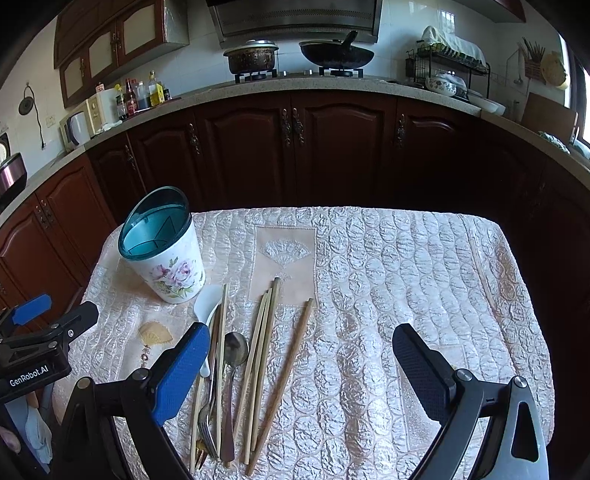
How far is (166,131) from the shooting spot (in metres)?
0.838

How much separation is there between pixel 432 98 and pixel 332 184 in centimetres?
57.7

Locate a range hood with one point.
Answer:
[295, 14]

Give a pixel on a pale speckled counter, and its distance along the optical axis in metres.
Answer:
[368,83], 0.665 metres

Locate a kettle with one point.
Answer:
(77,128)

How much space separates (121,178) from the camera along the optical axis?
98.8 centimetres

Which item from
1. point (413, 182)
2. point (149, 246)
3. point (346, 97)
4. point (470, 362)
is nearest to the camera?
point (470, 362)

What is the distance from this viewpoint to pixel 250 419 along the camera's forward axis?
187mm

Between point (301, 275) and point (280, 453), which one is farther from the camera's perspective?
point (301, 275)

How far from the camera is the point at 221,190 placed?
1038mm

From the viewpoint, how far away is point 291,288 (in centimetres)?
33.1

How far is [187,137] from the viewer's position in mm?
863

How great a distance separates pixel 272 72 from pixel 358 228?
0.981 metres

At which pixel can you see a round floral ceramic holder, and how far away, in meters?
(171, 263), 0.270 meters

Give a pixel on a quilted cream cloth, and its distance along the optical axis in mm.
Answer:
(406, 265), 336 mm

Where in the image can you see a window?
(588,104)

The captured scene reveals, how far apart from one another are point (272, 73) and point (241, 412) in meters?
1.230

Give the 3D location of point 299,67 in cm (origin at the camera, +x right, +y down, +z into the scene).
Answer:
(2.6, -101.9, 108.4)

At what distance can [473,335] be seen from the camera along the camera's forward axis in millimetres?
232

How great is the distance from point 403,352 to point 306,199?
97.7cm

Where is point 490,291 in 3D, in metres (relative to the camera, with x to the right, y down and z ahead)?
(0.325, 0.075, 0.273)

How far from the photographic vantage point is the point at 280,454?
0.157 meters

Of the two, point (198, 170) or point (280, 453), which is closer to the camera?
point (280, 453)
